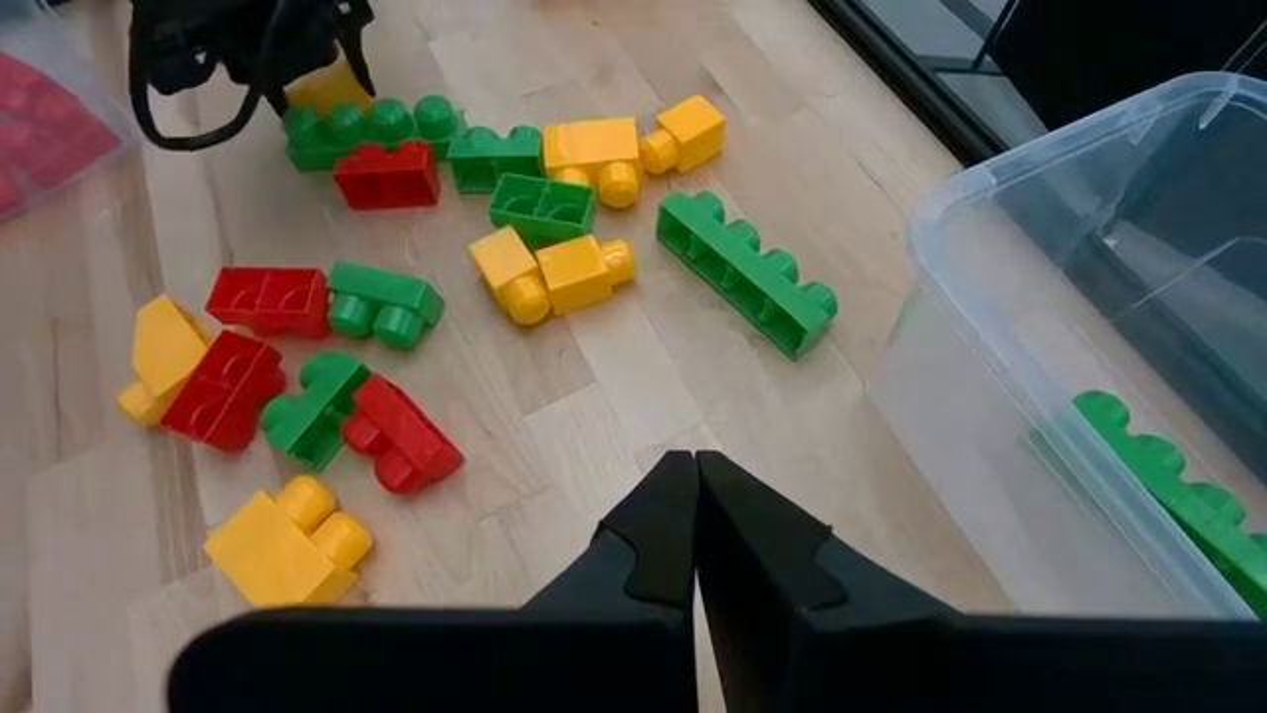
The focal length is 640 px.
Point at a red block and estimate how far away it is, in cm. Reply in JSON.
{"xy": [392, 434], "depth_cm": 34.4}
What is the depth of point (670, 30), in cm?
52.3
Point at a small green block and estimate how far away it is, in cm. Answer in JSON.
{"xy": [543, 206], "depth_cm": 40.6}
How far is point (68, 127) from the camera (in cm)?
44.6
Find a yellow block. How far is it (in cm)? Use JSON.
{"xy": [288, 547], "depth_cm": 32.0}
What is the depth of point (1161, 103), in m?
0.271
